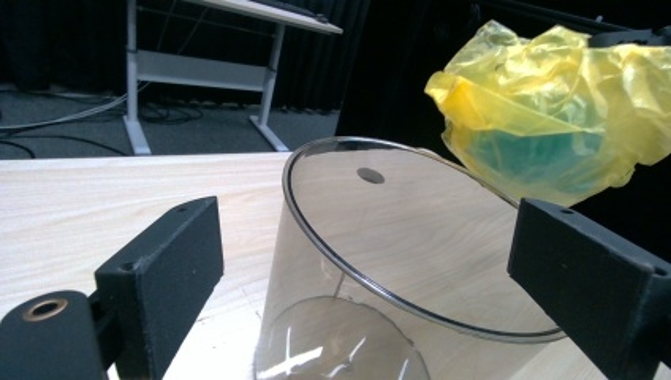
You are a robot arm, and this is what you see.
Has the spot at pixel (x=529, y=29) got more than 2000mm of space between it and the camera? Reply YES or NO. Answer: NO
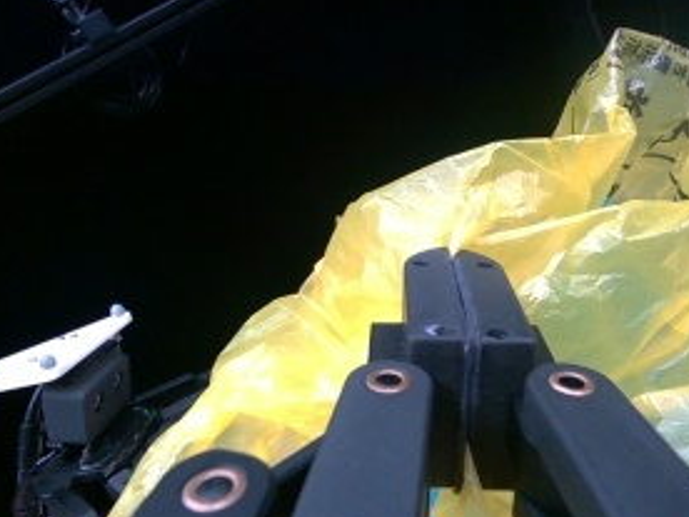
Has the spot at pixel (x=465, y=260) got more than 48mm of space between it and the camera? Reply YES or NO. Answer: YES
